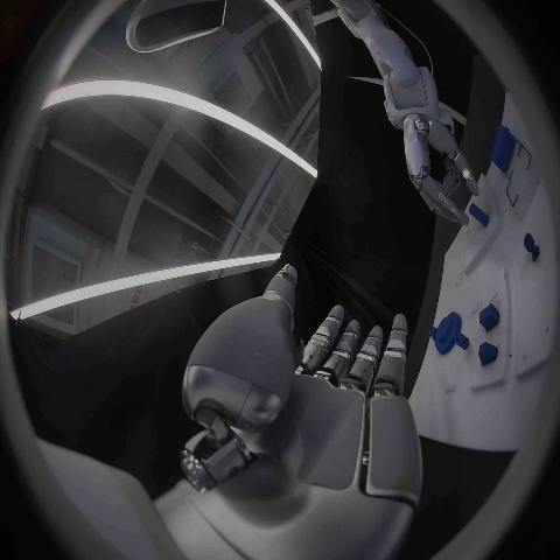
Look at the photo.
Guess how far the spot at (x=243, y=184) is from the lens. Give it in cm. 223.2 centimeters
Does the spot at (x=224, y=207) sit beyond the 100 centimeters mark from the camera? Yes
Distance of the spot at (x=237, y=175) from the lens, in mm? 2105 millimeters
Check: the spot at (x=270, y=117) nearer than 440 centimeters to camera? Yes
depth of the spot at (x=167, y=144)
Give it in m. 1.339 meters
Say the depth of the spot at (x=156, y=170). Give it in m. 1.423 meters
